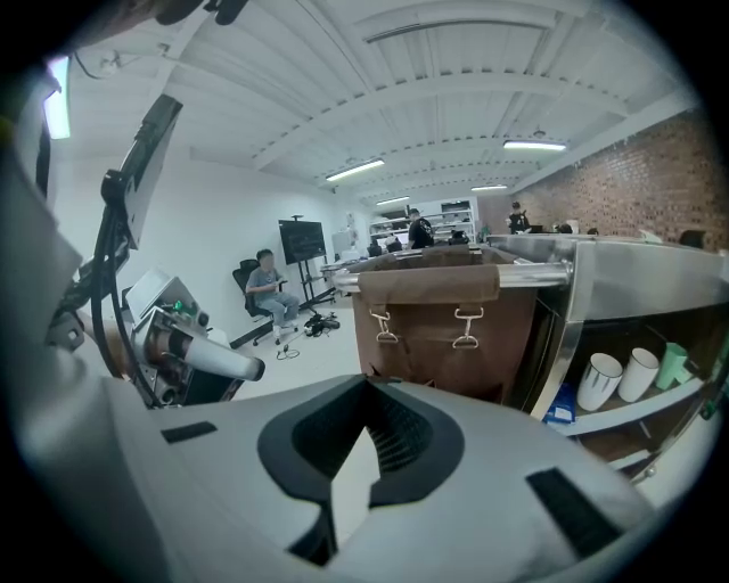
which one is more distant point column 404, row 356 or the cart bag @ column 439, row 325 Point column 404, row 356, it's more distant.
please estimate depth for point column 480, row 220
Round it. About 4.0 metres.
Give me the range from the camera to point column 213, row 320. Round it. I'd say 2.1 metres.
